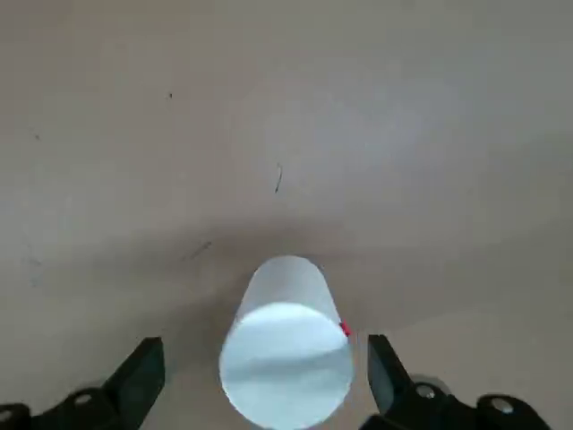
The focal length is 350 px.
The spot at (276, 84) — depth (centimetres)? around 24.6cm
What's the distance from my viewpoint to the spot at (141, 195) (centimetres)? around 25.4cm
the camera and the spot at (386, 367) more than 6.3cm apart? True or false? true
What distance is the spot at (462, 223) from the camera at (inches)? around 9.9in
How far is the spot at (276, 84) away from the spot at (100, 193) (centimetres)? around 15.1cm
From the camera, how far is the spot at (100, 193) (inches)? around 10.0in
